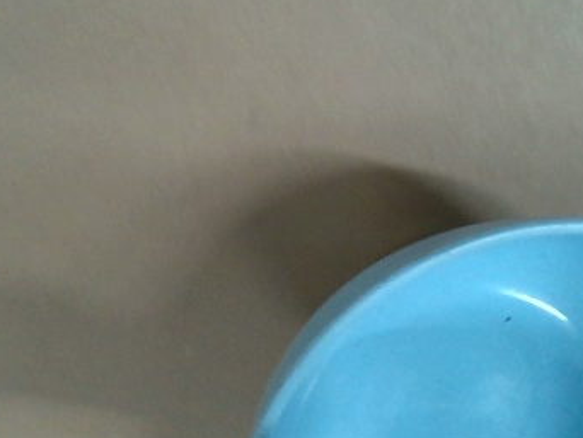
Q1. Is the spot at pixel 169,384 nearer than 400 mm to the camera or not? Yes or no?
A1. yes

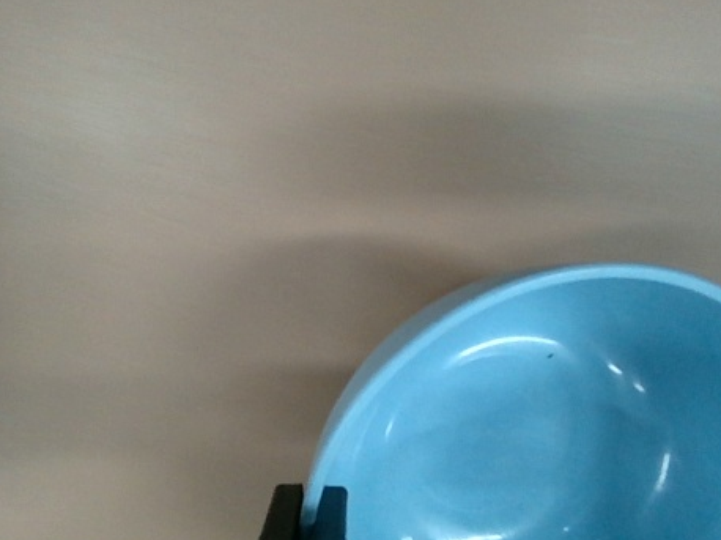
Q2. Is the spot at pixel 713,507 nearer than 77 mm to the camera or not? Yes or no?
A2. no

